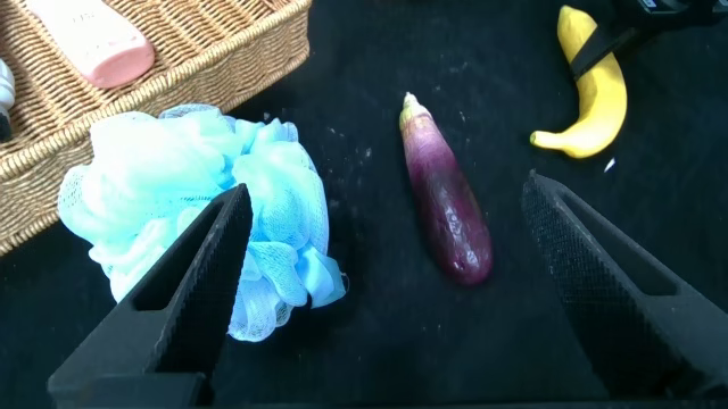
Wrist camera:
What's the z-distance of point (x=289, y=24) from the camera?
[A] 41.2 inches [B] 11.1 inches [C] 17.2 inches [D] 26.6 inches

[B] 11.1 inches

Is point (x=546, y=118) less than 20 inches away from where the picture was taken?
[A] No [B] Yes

[B] Yes

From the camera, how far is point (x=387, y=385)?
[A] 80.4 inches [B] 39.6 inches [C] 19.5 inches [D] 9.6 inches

[D] 9.6 inches

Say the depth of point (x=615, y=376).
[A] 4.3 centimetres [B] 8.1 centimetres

[B] 8.1 centimetres

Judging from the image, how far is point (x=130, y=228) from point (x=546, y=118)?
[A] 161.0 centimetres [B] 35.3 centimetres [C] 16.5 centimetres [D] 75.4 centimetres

[B] 35.3 centimetres

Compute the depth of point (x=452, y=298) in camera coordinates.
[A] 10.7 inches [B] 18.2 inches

[A] 10.7 inches

